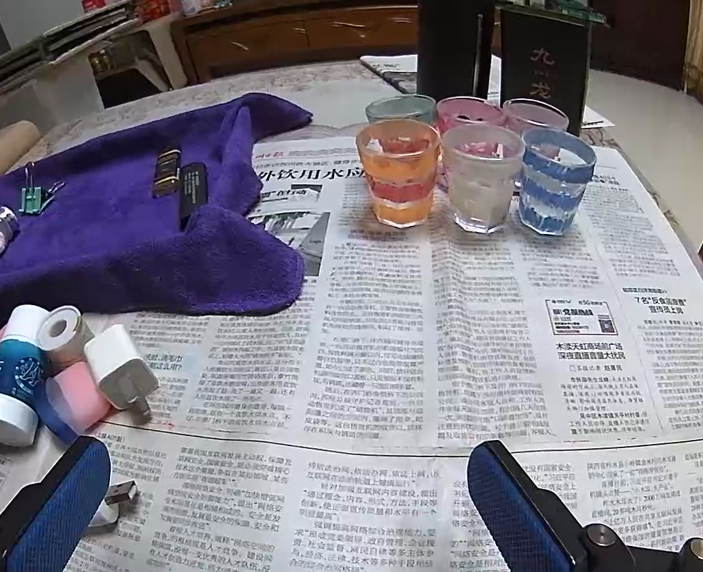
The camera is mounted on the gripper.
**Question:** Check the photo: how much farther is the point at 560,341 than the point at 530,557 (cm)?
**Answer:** I'd say 11.8 centimeters.

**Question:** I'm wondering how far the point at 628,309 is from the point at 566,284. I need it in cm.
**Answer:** Roughly 4.0 centimeters in a straight line.

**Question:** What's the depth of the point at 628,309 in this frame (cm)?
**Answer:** I'd estimate 19.6 centimeters.

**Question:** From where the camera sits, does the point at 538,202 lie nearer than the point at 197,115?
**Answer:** Yes

